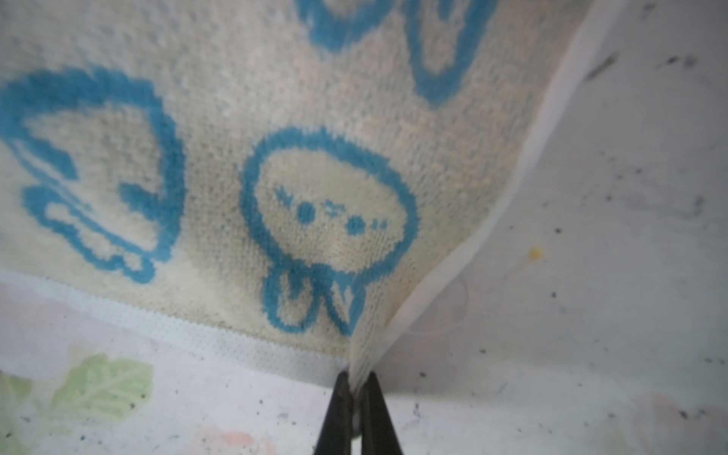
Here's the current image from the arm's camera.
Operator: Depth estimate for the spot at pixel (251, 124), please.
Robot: 6.3 cm.
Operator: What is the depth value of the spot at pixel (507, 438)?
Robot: 9.7 cm.
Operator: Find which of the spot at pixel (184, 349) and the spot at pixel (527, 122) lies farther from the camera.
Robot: The spot at pixel (184, 349).
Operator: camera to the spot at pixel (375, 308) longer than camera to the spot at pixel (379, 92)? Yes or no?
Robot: Yes.
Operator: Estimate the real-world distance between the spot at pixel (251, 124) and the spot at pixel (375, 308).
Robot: 6.3 cm.
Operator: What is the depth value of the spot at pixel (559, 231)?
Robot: 7.8 cm.
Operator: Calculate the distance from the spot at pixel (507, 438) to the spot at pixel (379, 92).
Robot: 12.2 cm.
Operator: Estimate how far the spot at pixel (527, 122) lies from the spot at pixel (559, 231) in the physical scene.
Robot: 3.2 cm.
